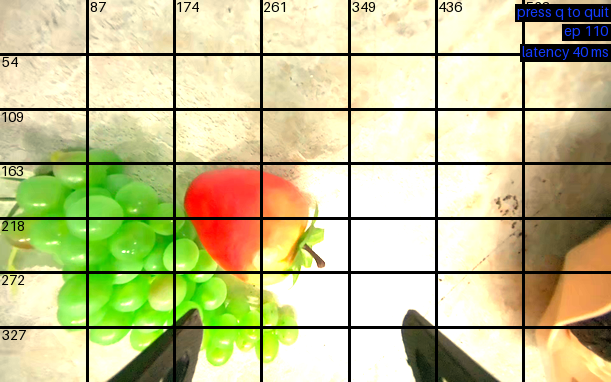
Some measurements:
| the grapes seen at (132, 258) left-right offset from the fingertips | left: 81 mm |
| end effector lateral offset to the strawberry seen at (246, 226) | left: 25 mm |
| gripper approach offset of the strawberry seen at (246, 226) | 25 mm |
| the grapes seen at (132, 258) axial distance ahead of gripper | 20 mm |
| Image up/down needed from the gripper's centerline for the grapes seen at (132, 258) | up |
